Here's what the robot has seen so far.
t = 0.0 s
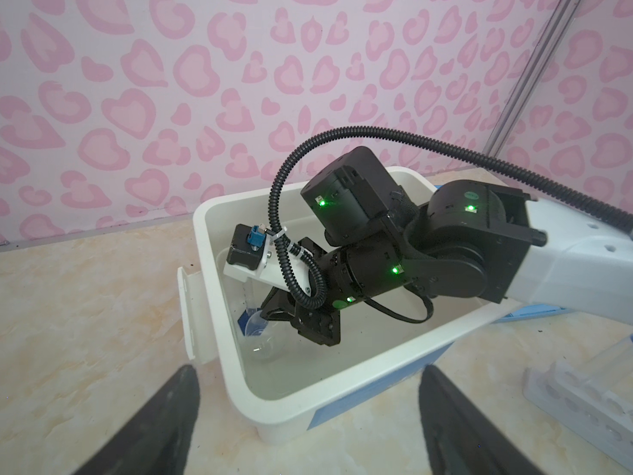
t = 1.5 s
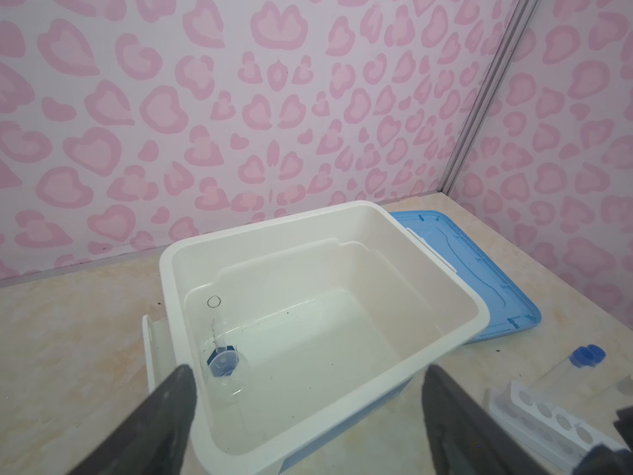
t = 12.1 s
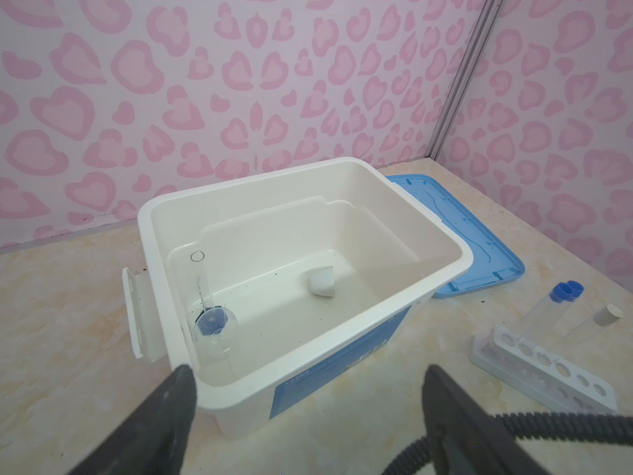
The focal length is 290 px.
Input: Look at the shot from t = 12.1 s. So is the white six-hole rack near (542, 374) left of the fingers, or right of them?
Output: right
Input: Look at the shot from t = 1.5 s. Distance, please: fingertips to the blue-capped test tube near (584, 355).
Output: 15.3 in
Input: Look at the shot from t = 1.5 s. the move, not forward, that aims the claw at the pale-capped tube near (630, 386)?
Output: 13.5 in right, then 7.7 in down
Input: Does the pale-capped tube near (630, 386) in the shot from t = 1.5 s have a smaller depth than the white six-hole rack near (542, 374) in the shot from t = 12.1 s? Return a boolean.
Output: true
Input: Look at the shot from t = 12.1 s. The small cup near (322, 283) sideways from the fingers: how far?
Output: 1.3 in right
